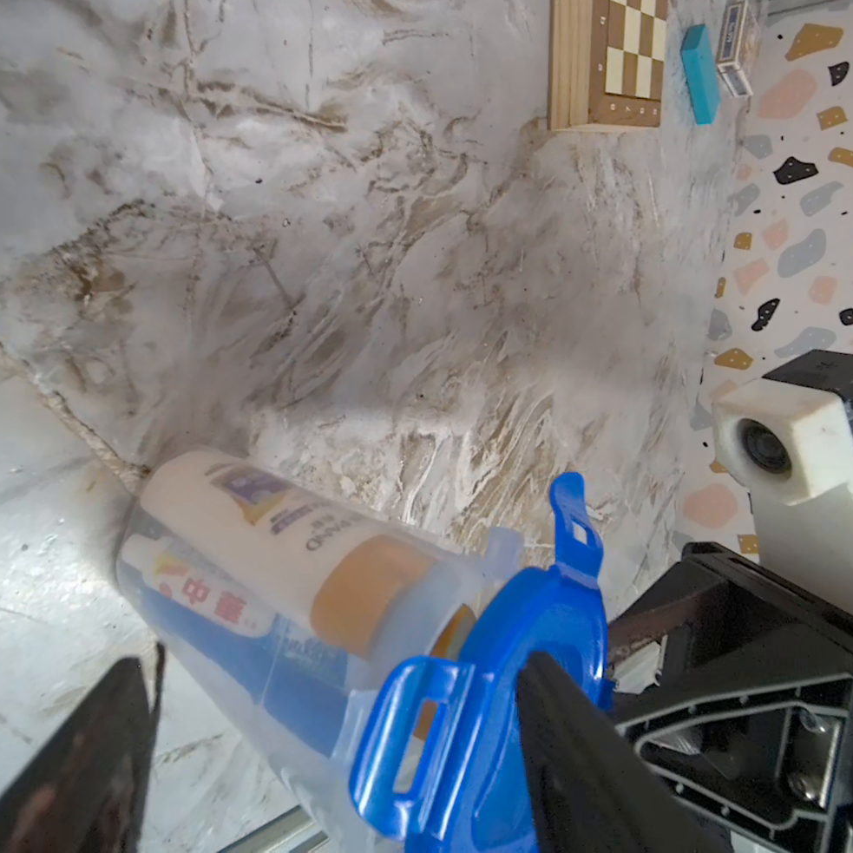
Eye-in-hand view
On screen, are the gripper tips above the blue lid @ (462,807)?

Yes.

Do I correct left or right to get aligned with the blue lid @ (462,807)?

Right, as far as I can tell.

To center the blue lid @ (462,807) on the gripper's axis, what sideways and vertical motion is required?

You'd move 2.7 cm right and 5.7 cm down.

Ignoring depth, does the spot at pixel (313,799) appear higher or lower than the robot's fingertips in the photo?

The spot at pixel (313,799) is lower in the photo.

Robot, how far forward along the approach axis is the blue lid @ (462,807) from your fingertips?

The blue lid @ (462,807) is 1.2 cm ahead.

